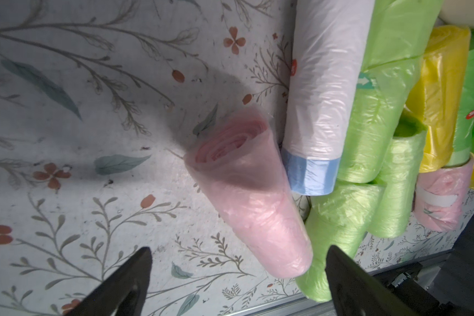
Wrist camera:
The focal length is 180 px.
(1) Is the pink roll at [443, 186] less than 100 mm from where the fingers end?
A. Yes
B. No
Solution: B
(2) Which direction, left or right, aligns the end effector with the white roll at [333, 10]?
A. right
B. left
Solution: A
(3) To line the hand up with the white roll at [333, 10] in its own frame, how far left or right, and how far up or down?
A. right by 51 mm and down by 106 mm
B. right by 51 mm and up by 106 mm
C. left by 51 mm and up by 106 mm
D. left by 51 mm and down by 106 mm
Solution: B
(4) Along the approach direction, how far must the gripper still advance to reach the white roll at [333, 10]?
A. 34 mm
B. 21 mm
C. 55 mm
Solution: C
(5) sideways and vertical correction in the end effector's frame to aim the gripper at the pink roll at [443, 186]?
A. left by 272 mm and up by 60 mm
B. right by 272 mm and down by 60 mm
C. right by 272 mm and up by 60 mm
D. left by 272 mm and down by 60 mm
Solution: B
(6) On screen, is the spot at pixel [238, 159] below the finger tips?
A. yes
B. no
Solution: B
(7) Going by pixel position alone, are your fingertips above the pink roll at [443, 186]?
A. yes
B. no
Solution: B
